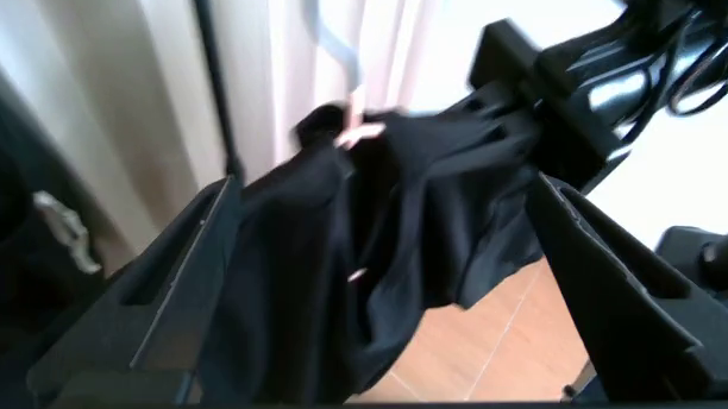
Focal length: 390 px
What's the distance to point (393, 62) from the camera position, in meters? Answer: 1.240 m
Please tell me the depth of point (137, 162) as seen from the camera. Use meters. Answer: 0.769 m
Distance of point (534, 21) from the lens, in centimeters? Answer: 115.8 cm
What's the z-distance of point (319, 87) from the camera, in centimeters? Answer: 103.0 cm
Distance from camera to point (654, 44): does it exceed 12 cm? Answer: yes
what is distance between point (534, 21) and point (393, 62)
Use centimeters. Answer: 43.2 cm
